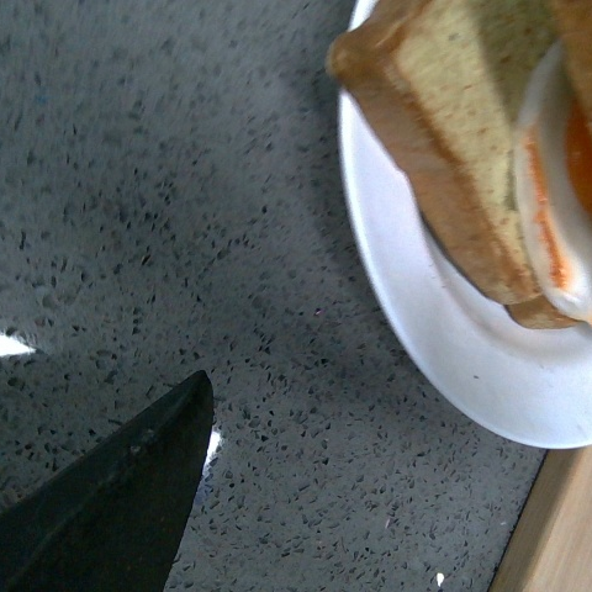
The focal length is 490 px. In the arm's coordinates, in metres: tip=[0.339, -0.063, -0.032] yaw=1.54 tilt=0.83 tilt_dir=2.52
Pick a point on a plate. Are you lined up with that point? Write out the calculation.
Plate: at (546, 389)
Spot straight below the gripper: (297, 383)
Gap right in the image ≈ 0.087 m
Gap up in the image ≈ -0.001 m
Image right, in the arm's axes = (cos(yaw), sin(yaw)) = (cos(1.54), sin(1.54)) = (0.031, 1.000)
Image up, in the arm's axes = (-sin(yaw), cos(yaw)) = (-1.000, 0.031)
Move = gap right * image right + gap up * image up = 0.087 * (0.031, 1.000) + (-0.001) * (-1.000, 0.031) = (0.004, 0.087) m
New position = tip + move = (0.339, -0.063) + (0.004, 0.087) = (0.343, 0.024) m
Length of the move = sqrt(0.004^2 + 0.087^2) = 0.087 m
Lined up (within 0.02 m)? 0.087 >= 0.02, so no
